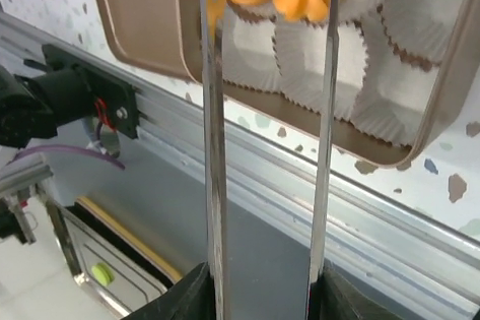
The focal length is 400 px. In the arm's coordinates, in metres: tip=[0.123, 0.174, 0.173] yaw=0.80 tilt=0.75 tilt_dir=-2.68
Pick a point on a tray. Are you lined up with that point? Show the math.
Tray: pixel (149, 10)
Where the gripper would land if lowered vertically: (397, 164)
Gap right in the image: about -0.289 m
Gap up in the image: about 0.037 m
Image right, in the arm's axes = (cos(yaw), sin(yaw)) = (cos(0.80), sin(0.80)) = (0.697, 0.717)
Image up, in the arm's axes = (-sin(yaw), cos(yaw)) = (-0.717, 0.697)
Move = gap right * image right + gap up * image up = -0.289 * (0.697, 0.717) + 0.037 * (-0.717, 0.697) = (-0.228, -0.181) m
Goal = tip + move = (0.123, 0.174) + (-0.228, -0.181) = (-0.105, -0.007) m
Length of the move = sqrt((-0.228)^2 + (-0.181)^2) = 0.291 m
Lined up (within 0.02 m)? 0.291 >= 0.02, so no
